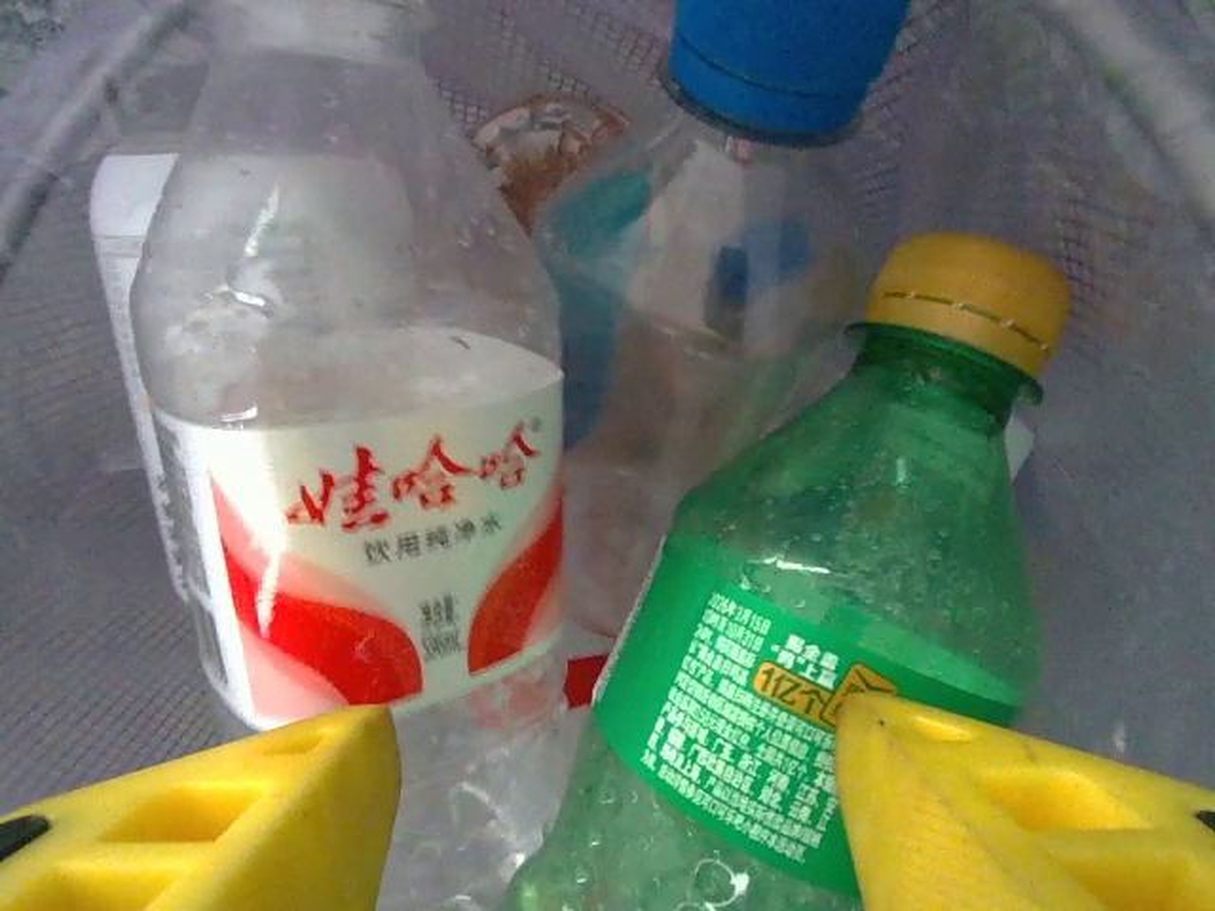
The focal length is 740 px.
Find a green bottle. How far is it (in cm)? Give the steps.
Location: (836, 629)
Opposite edges: (666, 536), (1024, 694)
Size in the image = sqrt((1024 - 666)^2 + (694 - 536)^2) = 391 px
True size ≈ 5.5 cm
Depth = focal length * true size / size in the image = 740 * 5.5 / 391 = 10.4 cm
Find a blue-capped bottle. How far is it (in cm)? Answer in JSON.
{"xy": [779, 57], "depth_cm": 9.6}
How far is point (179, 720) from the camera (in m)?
0.193
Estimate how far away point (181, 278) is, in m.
0.103
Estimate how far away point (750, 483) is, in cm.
11.3
